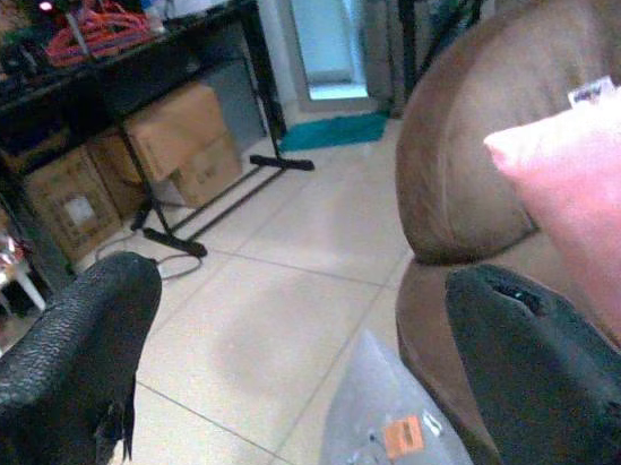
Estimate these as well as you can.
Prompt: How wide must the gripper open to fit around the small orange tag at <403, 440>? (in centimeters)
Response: about 4.7 cm

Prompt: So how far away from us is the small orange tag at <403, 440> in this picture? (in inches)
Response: about 21.6 in

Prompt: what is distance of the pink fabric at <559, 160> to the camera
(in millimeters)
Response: about 391 mm

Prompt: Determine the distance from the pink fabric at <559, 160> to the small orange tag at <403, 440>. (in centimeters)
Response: about 35.3 cm

